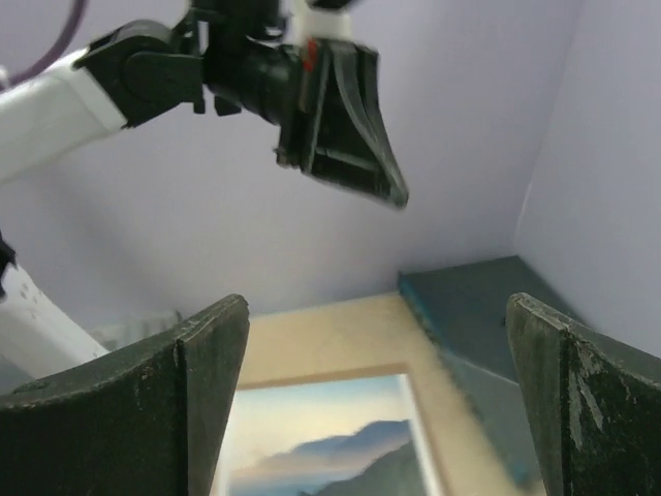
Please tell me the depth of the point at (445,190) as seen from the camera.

about 879mm

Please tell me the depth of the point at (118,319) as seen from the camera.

about 866mm

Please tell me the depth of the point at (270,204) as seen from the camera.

about 806mm

